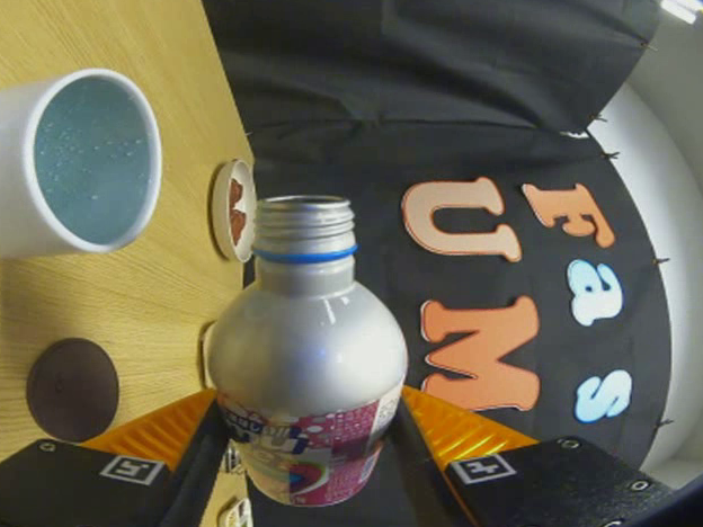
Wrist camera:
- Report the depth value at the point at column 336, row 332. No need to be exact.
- 10 cm.
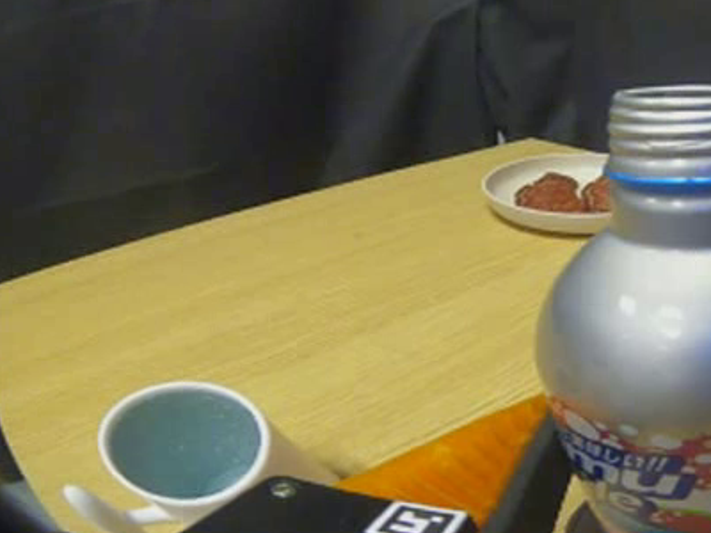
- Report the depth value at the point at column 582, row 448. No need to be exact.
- 11 cm.
